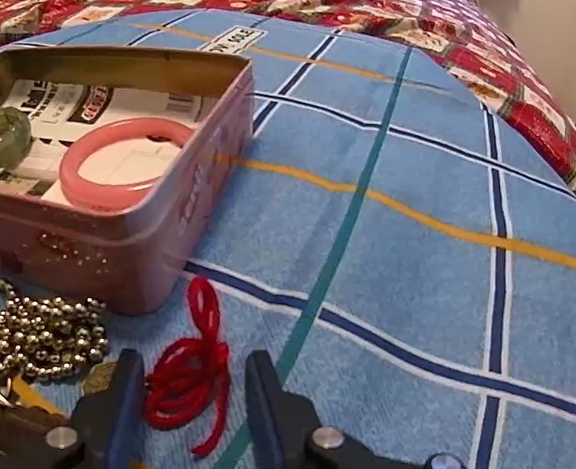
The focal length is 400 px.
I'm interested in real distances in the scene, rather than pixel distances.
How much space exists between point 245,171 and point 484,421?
163 mm

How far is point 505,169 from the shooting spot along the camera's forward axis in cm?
23.7

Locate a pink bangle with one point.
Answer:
(122, 159)

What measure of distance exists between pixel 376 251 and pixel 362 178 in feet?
0.175

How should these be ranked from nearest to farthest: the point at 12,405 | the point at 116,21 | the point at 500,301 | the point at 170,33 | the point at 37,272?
1. the point at 12,405
2. the point at 37,272
3. the point at 500,301
4. the point at 170,33
5. the point at 116,21

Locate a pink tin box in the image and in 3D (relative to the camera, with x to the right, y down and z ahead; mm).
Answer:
(83, 245), at (-65, 3, 117)

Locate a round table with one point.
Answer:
[430, 272]

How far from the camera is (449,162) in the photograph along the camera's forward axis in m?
0.235

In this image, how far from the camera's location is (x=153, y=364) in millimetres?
126

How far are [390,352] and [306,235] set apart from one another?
0.210 ft

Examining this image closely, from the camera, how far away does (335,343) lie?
0.138 m

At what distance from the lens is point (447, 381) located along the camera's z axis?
13.2cm

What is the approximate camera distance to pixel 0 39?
50.8cm

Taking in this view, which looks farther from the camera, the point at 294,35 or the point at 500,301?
the point at 294,35

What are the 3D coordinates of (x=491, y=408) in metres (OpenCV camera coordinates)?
(0.078, 0.059, 0.123)

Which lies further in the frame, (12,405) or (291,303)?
(291,303)

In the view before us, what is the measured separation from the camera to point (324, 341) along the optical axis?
0.138 meters

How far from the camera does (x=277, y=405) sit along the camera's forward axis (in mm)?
87

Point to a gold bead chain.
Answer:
(30, 330)

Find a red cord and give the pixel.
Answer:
(191,376)

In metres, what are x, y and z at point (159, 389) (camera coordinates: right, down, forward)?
(-0.039, 0.049, 0.117)

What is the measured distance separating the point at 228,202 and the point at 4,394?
13.0 cm
